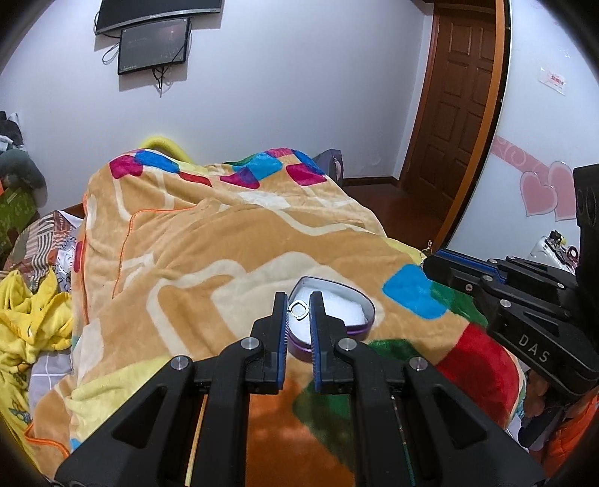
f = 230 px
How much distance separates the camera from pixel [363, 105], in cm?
153.6 centimetres.
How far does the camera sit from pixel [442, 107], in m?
1.426 metres.
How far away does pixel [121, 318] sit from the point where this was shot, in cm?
21.9 centimetres.
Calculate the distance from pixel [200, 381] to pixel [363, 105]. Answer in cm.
192.1 centimetres.
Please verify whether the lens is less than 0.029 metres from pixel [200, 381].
Nope.
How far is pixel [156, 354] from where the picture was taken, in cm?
18.3 centimetres.
